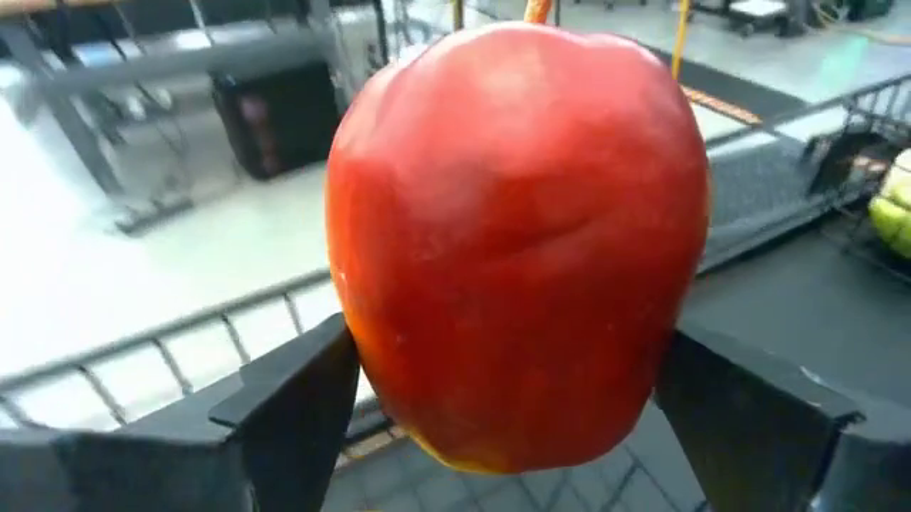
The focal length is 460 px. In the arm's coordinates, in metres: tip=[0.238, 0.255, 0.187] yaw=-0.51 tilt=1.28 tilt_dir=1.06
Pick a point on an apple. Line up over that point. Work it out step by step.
Apple: pixel (520, 242)
Where the gripper would land: (501, 341)
Offset right in the picture: about 0.000 m
Offset up in the picture: about -0.022 m (measured parallel to the ground, though from here the point appears above the landing spot)
Picture right, in the arm's axes = (cos(yaw), sin(yaw)) = (cos(-0.51), sin(-0.51)) = (0.873, -0.488)
Picture up, in the arm's axes = (-sin(yaw), cos(yaw)) = (0.488, 0.873)
Move = offset right * picture right + offset up * picture up = 0.000 * (0.873, -0.488) + (-0.022) * (0.488, 0.873) = (-0.011, -0.019) m
Target = tip + move = (0.238, 0.255) + (-0.011, -0.019) = (0.227, 0.236) m
Length of the move = sqrt((-0.011)^2 + (-0.019)^2) = 0.022 m
Lined up before the move (within 0.02 m)? 0.022 >= 0.02, so no
